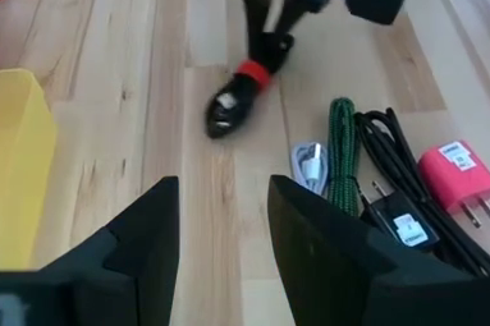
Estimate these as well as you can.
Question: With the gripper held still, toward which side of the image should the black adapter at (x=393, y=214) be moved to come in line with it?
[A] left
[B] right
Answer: A

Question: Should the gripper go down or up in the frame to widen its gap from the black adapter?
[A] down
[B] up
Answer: B

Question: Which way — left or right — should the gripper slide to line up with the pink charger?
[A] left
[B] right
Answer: B

